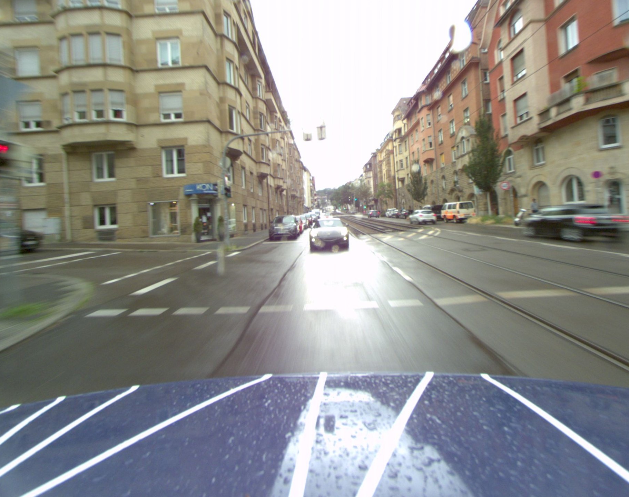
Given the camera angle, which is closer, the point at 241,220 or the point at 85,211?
the point at 85,211

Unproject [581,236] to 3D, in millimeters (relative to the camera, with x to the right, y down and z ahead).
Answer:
(9383, -451, 10734)

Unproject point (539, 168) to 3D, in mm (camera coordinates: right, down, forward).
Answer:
(17246, -6122, 22930)

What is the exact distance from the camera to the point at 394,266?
9.57 metres

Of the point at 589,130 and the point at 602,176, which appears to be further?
the point at 589,130

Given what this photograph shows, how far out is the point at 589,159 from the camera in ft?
60.2

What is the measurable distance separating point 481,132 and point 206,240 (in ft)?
71.9

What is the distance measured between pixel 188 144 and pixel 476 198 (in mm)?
30023

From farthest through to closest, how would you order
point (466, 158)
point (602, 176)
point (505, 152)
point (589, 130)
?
point (466, 158) > point (505, 152) > point (589, 130) > point (602, 176)

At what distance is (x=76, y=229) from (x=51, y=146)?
505 centimetres

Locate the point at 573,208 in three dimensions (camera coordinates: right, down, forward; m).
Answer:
(17.86, -2.77, 20.88)

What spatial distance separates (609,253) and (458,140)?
29506mm

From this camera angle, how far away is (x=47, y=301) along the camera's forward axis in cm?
659

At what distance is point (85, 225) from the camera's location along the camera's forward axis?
61.2 ft

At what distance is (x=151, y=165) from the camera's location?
1814cm

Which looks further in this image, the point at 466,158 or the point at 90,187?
the point at 466,158

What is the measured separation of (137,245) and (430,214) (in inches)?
922

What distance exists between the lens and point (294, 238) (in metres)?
21.7

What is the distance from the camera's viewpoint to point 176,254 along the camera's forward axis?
1476 cm

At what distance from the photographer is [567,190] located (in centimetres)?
2097

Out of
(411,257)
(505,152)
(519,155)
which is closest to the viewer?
(411,257)

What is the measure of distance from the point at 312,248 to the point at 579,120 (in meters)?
19.1

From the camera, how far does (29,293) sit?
286 inches
